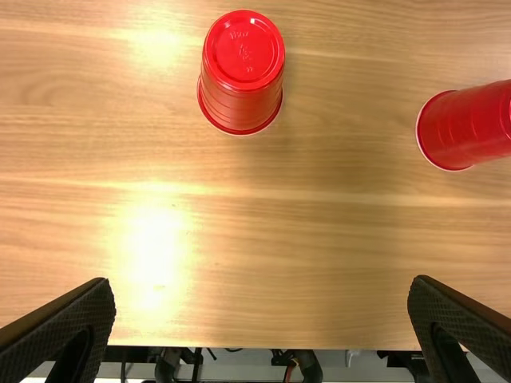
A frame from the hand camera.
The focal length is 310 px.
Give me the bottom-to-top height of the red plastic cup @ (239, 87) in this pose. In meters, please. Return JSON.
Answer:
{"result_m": 0.112}
